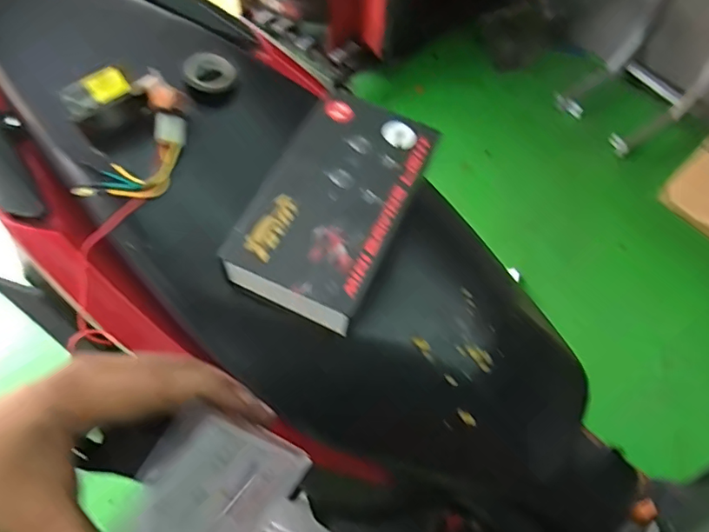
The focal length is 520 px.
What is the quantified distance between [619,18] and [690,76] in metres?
0.32

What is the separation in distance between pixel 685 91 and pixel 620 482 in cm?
151.8

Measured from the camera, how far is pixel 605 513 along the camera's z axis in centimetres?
88.1

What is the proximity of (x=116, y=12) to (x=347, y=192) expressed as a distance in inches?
16.42

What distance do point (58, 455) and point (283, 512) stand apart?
2.893ft

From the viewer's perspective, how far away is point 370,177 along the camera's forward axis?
49.3cm

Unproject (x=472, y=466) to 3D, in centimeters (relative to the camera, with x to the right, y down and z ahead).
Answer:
(13.4, 22.8, 59.2)

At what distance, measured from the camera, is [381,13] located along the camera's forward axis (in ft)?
5.83

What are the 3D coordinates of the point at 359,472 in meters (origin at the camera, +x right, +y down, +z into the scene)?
(0.006, 0.245, 0.618)

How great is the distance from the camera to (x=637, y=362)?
143.6cm

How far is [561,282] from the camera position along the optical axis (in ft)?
5.53

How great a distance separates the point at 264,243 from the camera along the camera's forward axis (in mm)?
453

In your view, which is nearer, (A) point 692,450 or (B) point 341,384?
(B) point 341,384

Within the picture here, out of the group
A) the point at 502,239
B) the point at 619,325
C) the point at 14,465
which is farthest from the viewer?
the point at 502,239

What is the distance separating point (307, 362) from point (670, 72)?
6.202 feet

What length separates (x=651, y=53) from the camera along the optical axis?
1866mm

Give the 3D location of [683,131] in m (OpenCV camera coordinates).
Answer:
(1.156, -0.472, 1.833)

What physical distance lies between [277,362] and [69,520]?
373mm

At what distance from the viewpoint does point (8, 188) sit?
0.73 m

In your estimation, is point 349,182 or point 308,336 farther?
point 308,336

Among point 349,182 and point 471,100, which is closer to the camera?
point 349,182

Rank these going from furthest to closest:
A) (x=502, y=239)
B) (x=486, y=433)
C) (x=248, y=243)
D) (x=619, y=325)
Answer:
(x=502, y=239) > (x=619, y=325) > (x=486, y=433) > (x=248, y=243)

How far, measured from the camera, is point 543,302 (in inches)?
64.84
